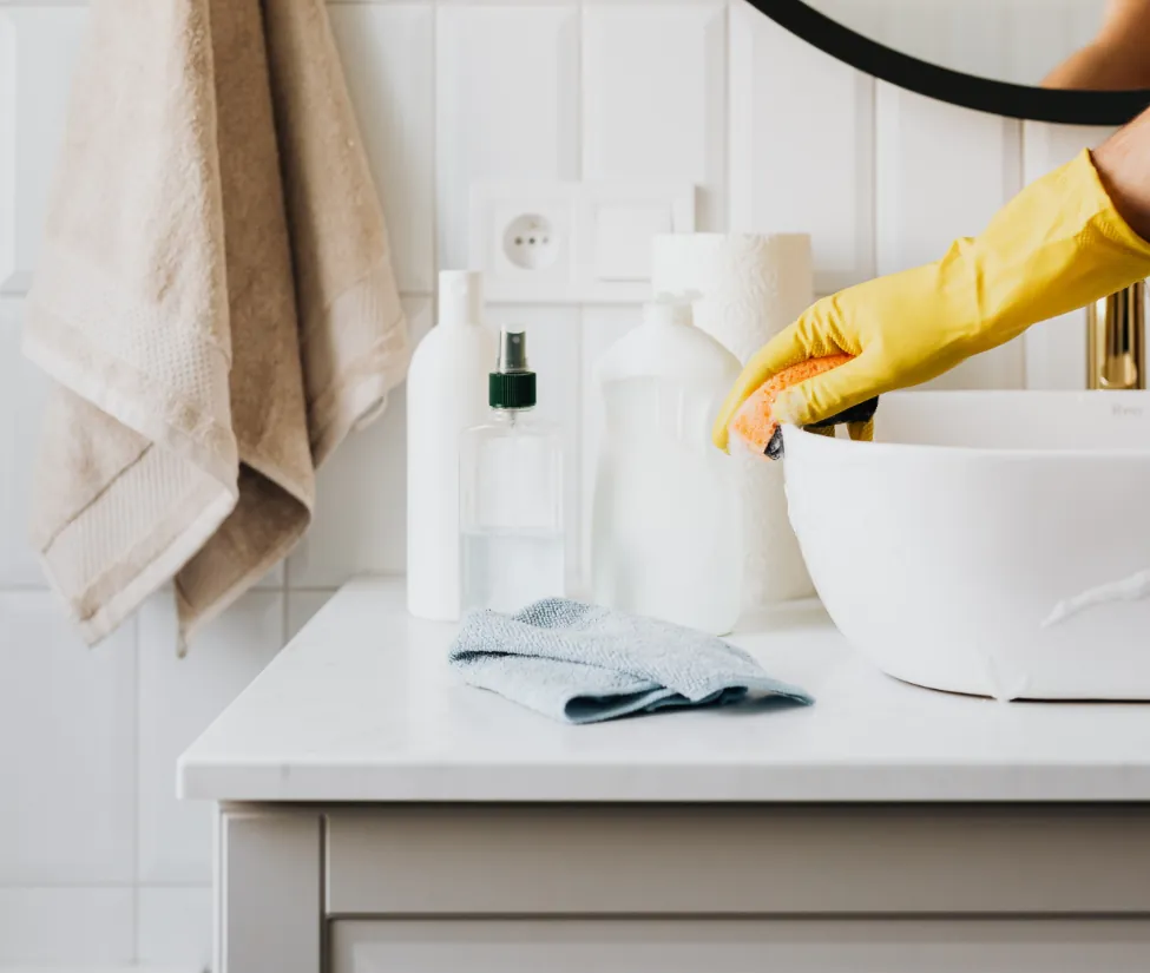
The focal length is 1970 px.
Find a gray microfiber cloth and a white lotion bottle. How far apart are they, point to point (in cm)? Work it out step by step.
Gray microfiber cloth: at (604, 662), depth ≈ 102.2 cm
White lotion bottle: at (440, 438), depth ≈ 121.5 cm
Difference in the image plane ≈ 15.6 cm
Depth difference = 121.5 - 102.2 = 19.3 cm
Straight-line distance = √(difference in the image plane² + depth difference²) = √(15.6² + 19.3²) = 24.8 cm
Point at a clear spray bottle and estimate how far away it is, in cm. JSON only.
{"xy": [511, 494], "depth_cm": 120.3}
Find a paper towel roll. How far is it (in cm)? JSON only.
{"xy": [744, 326], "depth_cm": 127.0}
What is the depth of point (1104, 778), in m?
0.935
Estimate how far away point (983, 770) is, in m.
0.935
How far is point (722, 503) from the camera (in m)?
1.156
